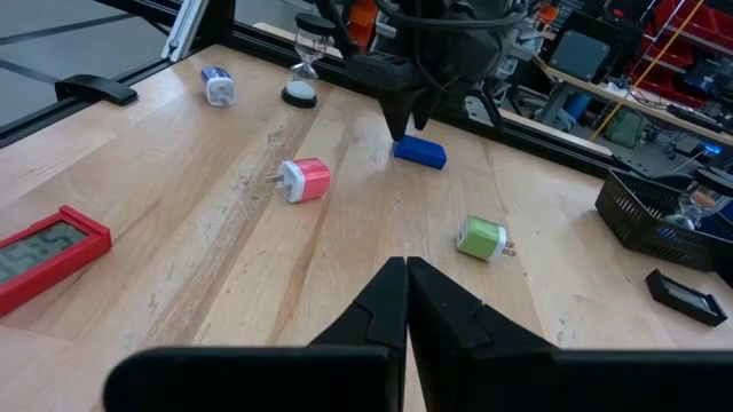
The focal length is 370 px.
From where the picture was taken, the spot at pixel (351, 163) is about 396 mm away.
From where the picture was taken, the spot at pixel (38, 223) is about 208 mm away.
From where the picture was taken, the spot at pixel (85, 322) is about 187 mm away.
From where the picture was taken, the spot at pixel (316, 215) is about 310 mm away.
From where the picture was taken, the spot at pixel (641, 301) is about 364 mm away.
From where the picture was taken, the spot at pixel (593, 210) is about 505 mm away.
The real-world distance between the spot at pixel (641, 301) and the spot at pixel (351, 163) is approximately 326 mm.
